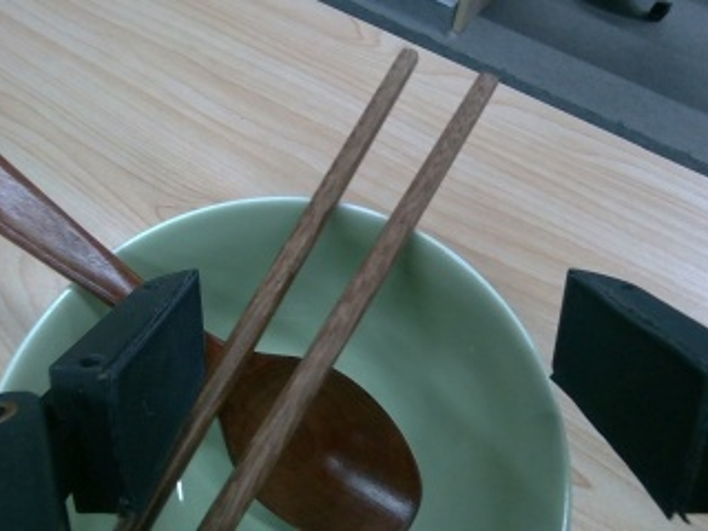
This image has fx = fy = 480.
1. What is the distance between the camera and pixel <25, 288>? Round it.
It's roughly 18 cm from the lens.
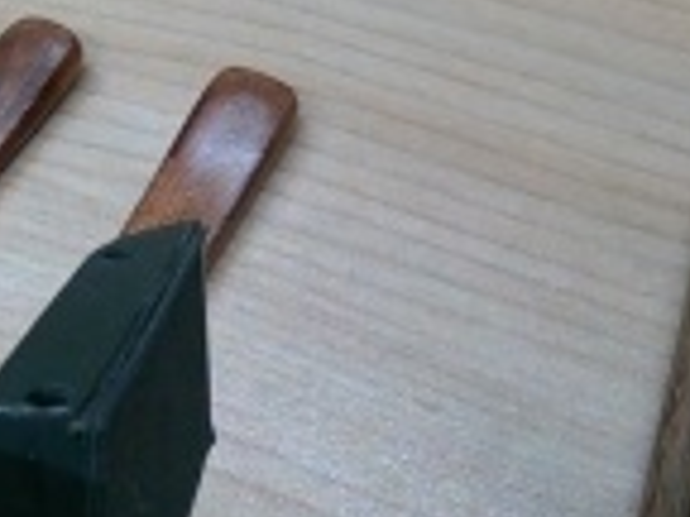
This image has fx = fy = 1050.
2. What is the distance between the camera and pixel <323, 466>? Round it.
It's roughly 15 cm from the lens.
